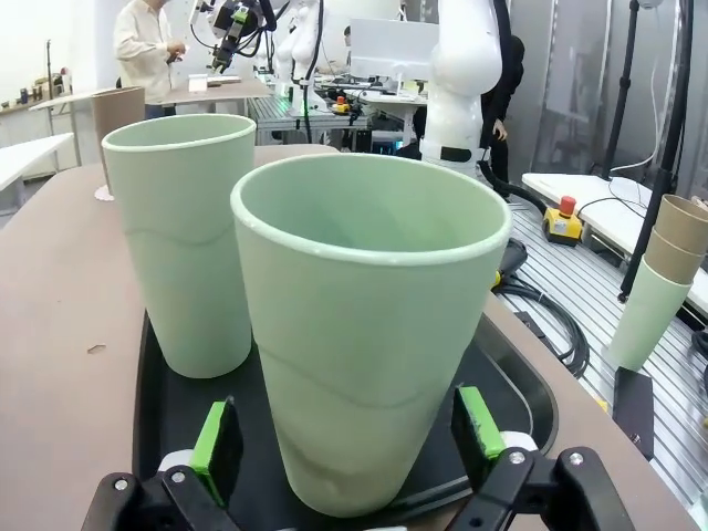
Query: If a pointer moved straight across the picture from left to right, would it pass the brown cup located at (677,264) before the green cup located at (365,309)?
1: yes 2: no
Result: 2: no
Query: If the brown cup located at (677,264) tows the green cup located at (365,309) behind it, which way is the pair heading in the image, left or right?
1: right 2: left
Result: 1: right
Query: A robot ignoring depth compares the image sizes of the green cup located at (365,309) and the brown cup located at (677,264). Would it underestimate or overestimate the true size of the brown cup located at (677,264) relative to the green cup located at (365,309)?
1: underestimate 2: overestimate
Result: 1: underestimate
